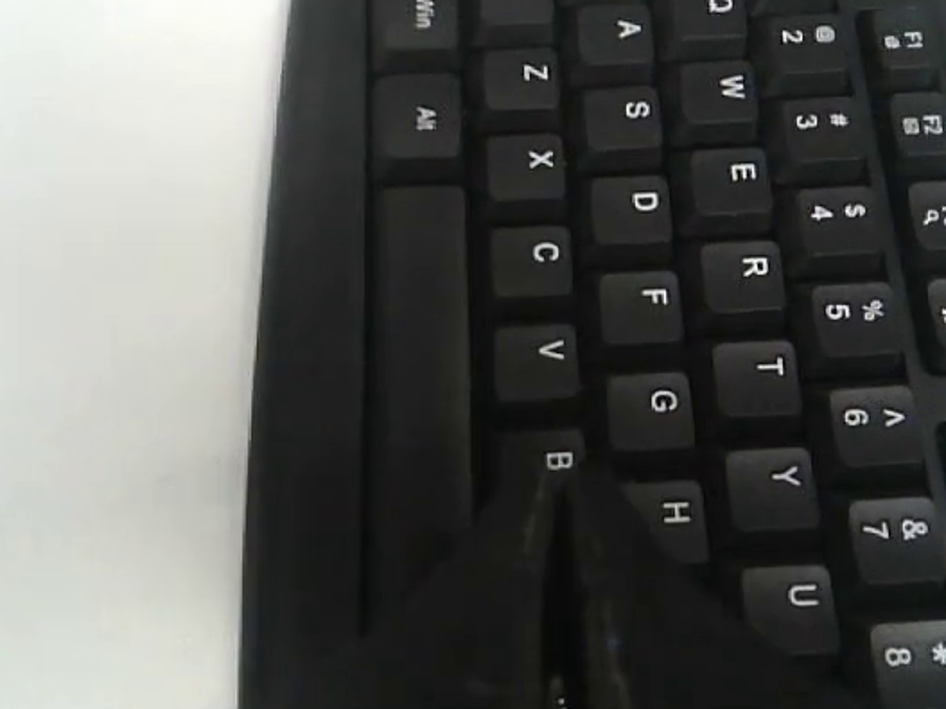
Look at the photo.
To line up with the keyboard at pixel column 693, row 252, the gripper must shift right.
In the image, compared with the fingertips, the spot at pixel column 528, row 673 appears lower.
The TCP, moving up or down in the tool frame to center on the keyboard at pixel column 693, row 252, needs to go 30 millimeters up.
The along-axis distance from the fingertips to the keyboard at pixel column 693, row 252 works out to 54 millimeters.
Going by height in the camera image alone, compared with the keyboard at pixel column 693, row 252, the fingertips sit lower.
